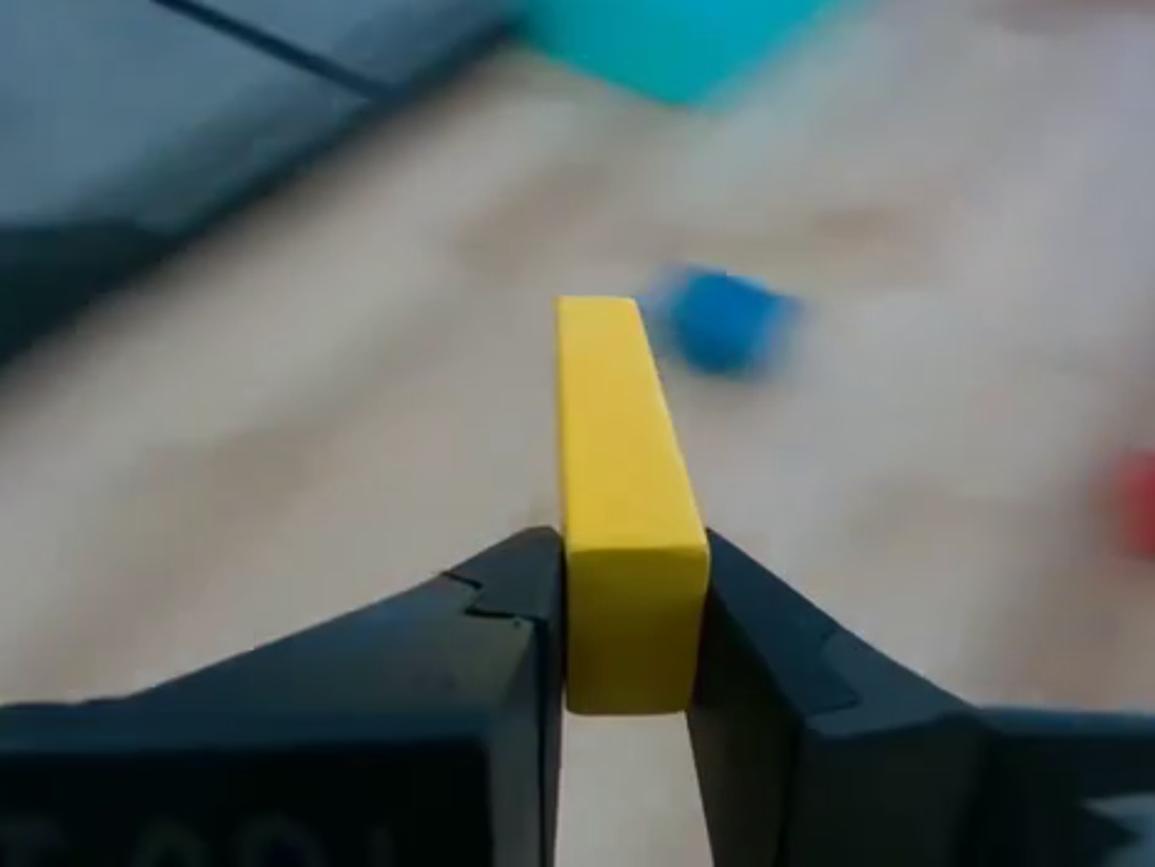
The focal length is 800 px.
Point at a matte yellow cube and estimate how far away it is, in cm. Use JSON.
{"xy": [636, 548], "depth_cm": 8.3}
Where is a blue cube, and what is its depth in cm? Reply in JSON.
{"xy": [730, 321], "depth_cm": 27.9}
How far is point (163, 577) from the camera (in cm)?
25.6
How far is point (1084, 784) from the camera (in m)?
0.035
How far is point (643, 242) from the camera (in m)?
0.337
